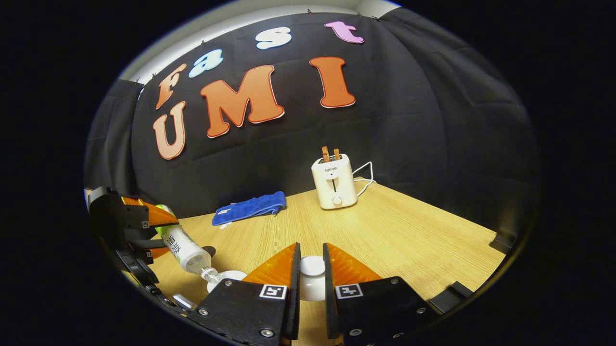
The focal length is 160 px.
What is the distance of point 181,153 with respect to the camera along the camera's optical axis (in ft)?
2.046

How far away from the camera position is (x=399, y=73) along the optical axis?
49.5cm

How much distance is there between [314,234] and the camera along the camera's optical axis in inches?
15.38

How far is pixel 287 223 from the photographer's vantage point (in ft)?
1.621

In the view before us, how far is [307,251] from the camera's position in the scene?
32.0 centimetres

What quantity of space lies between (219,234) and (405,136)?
957 millimetres

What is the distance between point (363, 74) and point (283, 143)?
597mm

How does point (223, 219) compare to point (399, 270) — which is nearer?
point (399, 270)

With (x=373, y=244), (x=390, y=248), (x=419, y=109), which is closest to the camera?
(x=390, y=248)

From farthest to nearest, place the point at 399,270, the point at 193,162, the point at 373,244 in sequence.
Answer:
the point at 193,162, the point at 373,244, the point at 399,270

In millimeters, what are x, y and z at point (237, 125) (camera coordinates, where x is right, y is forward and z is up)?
(-336, 639, 275)

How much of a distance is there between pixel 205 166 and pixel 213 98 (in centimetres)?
40.2

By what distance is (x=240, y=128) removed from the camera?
64.8 cm

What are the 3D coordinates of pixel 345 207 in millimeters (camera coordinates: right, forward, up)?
(126, 509, -120)

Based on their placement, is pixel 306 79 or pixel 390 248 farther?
pixel 306 79

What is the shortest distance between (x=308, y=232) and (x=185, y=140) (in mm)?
795

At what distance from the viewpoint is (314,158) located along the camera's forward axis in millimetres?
744

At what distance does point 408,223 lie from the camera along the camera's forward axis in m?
0.304

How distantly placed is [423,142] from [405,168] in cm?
18.5

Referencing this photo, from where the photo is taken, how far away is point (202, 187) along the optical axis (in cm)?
70.3

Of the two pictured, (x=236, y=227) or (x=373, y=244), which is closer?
(x=373, y=244)

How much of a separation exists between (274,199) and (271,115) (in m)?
0.443

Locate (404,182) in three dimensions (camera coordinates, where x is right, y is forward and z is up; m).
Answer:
(0.509, 0.705, -0.032)
